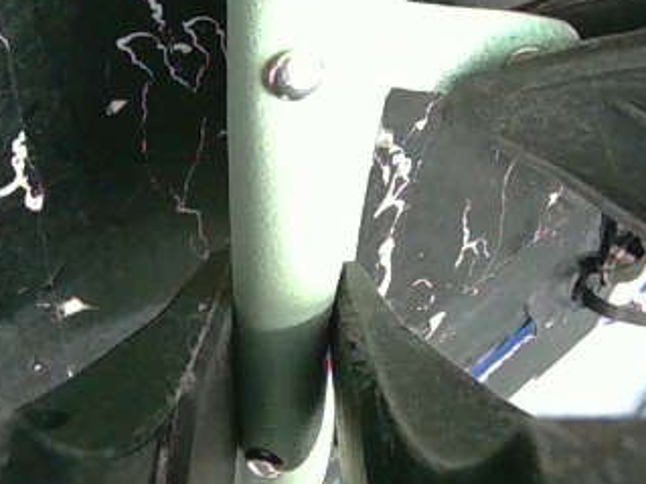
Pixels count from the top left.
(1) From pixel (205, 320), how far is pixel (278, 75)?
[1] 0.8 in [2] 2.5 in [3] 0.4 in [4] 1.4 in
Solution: 4
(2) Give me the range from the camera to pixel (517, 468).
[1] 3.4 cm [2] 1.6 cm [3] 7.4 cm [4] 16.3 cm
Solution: 1
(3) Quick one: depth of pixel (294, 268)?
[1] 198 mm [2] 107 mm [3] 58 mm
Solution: 2
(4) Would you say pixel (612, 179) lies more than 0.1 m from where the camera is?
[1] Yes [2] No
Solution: 1
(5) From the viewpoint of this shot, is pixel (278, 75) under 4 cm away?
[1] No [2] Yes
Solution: 1
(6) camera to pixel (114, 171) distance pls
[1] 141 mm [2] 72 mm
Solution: 1
